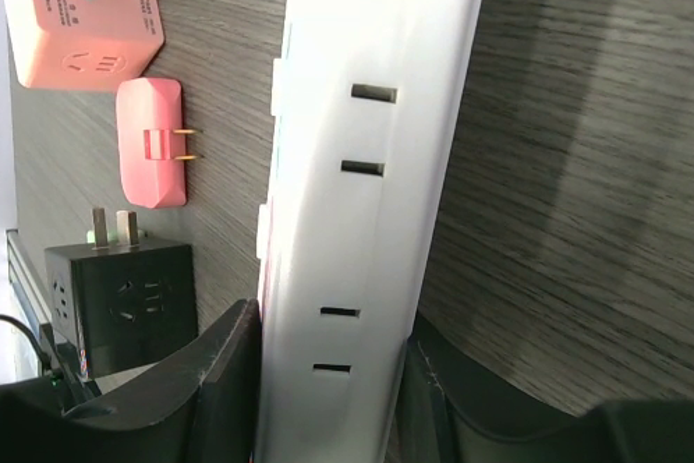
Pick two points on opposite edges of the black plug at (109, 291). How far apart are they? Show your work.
True size ~ 6.9 cm
Edges: (52, 297), (192, 283)
Size in the image = sqrt((192 - 52)**2 + (297 - 283)**2) = 141 px
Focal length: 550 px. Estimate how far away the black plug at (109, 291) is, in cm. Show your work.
Distance from the camera = focal length * true size / size in the image = 550 * 6.9 / 141 = 26.9 cm
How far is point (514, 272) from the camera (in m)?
0.138
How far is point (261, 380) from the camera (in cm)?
11.6
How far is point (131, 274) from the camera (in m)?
0.263
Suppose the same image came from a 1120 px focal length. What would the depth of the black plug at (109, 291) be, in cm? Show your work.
Distance from the camera = focal length * true size / size in the image = 1120 * 6.9 / 141 = 54.8 cm
